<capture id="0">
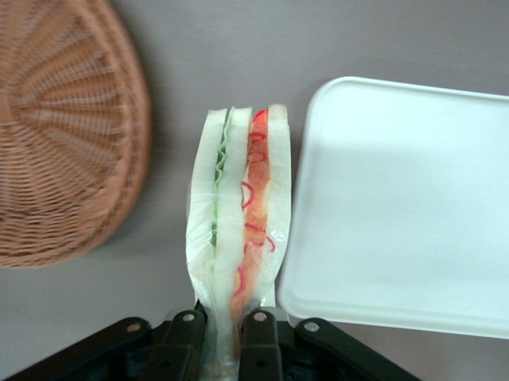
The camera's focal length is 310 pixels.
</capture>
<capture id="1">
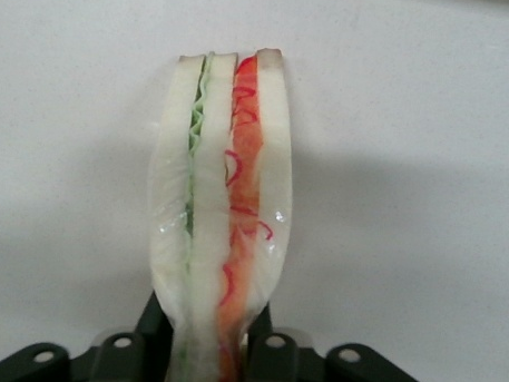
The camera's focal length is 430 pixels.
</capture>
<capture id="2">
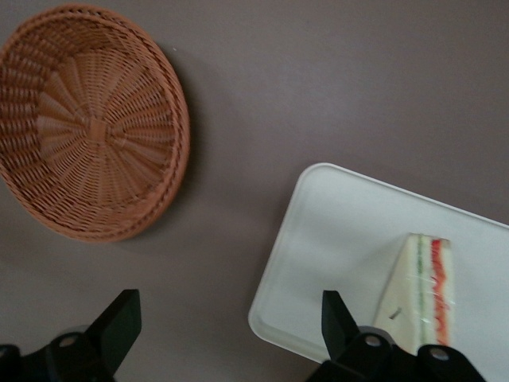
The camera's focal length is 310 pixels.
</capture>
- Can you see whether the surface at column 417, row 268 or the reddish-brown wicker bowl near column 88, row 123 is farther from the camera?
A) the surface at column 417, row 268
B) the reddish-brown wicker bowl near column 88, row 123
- B
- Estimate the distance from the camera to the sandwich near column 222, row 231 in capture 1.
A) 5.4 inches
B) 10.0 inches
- A
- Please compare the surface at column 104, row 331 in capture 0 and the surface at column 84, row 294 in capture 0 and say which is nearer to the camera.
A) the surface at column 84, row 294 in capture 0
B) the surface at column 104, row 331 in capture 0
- B
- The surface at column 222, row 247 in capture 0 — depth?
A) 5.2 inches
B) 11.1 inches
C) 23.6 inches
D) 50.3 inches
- A
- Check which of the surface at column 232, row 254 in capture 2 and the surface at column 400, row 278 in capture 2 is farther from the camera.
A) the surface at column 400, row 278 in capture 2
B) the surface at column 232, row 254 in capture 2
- B
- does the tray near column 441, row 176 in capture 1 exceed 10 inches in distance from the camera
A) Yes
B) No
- B
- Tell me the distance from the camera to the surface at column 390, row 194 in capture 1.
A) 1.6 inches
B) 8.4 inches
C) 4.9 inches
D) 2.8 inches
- B
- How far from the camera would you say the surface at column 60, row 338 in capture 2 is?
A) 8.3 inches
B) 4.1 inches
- B
